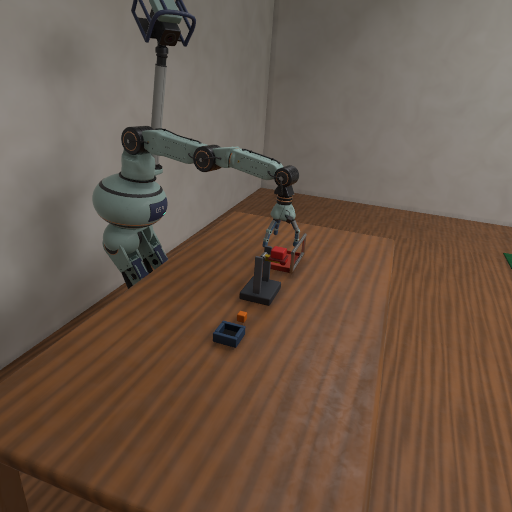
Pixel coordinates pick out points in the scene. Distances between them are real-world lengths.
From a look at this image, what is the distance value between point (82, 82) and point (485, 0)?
4027 mm

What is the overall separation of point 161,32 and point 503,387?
2.411 m

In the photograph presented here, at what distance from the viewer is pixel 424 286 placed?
3.161 m

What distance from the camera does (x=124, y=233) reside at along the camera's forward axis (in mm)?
1879

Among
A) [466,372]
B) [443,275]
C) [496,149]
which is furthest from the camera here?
[496,149]

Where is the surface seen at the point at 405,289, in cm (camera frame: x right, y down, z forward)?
(114.1, 25.6, 309.4)

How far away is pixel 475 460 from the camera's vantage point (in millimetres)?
1718

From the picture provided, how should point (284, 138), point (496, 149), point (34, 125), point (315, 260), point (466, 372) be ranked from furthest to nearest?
1. point (284, 138)
2. point (496, 149)
3. point (466, 372)
4. point (34, 125)
5. point (315, 260)

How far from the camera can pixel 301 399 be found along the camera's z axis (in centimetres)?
95.6

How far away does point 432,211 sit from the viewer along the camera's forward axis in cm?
491.3

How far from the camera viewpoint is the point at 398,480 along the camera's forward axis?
1.608 meters

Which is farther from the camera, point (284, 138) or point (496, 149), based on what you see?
point (284, 138)

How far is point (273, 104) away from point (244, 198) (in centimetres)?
124.1

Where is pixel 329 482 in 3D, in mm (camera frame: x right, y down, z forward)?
(139, 428, 765)

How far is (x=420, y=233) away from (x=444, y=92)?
158.3cm

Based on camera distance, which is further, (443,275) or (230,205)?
(230,205)

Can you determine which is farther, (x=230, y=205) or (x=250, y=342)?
(x=230, y=205)

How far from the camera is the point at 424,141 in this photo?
183.39 inches

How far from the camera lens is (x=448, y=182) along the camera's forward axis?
4735 millimetres

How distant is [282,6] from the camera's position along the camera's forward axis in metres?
4.625

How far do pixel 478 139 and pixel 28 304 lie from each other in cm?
460.4

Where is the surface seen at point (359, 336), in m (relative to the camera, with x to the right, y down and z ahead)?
(0.308, 0.239, 1.206)

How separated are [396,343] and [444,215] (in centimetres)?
299.9
